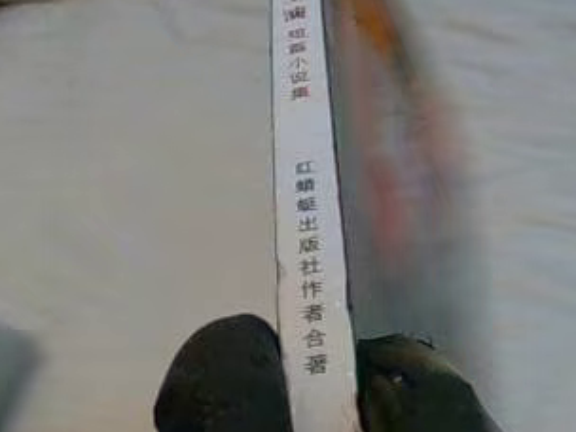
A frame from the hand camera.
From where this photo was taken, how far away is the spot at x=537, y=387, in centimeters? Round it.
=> 35
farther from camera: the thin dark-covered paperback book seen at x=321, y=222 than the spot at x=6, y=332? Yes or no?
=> No
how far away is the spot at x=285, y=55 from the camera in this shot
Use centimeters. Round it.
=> 12
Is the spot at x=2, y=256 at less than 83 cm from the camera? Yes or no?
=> Yes
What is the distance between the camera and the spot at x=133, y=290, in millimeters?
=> 456
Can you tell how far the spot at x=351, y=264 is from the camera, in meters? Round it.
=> 0.09
